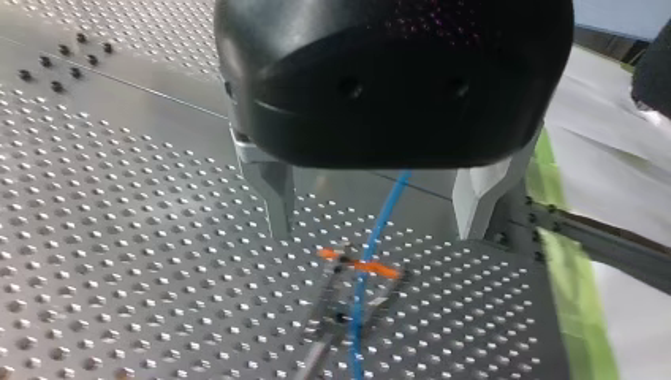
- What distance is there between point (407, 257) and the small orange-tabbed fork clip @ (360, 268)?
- Roughly 5.6 cm in a straight line.
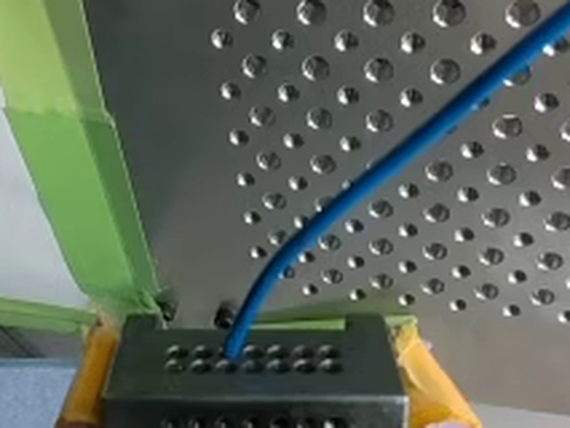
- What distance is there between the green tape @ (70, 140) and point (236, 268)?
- Roughly 8.8 cm in a straight line.
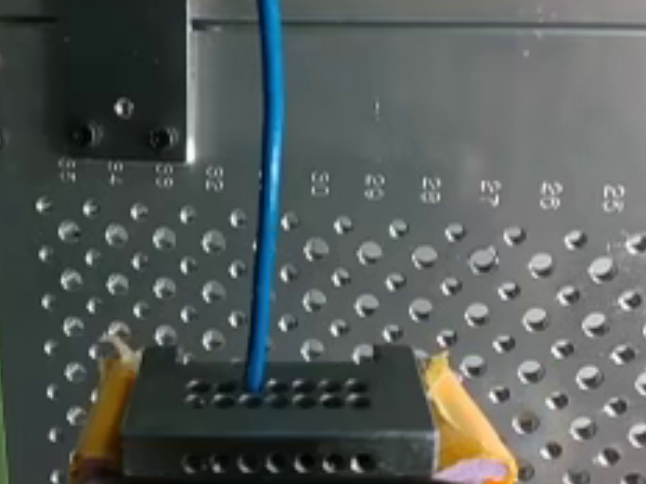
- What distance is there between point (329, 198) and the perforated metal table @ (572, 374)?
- Roughly 10.8 cm in a straight line.
